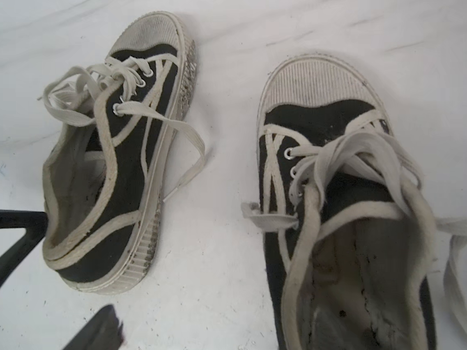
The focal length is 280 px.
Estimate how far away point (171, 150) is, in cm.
26.3
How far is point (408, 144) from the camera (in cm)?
20.9
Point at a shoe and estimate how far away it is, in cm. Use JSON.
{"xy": [120, 102], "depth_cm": 23.6}
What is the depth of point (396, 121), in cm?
21.6
